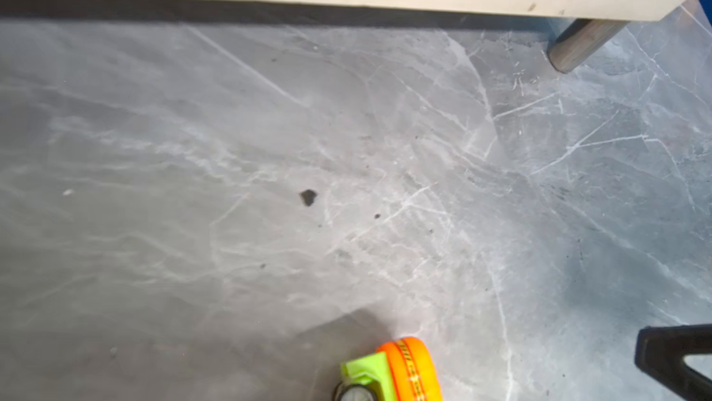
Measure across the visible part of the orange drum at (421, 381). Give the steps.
True span ≈ 1.5 cm
Endpoints: (396, 390), (436, 377)
Span in the image = √((436 − 396)² + (390 − 377)²) = 42 px
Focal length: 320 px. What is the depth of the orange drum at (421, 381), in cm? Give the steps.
Distance from the camera = focal length × true span / span in the image = 320 × 1.5 / 42 = 11.4 cm
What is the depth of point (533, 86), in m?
0.213
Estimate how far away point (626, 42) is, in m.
0.274
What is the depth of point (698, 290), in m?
0.232
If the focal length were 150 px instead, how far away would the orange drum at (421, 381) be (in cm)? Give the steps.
Distance from the camera = focal length × true span / span in the image = 150 × 1.5 / 42 = 5.4 cm
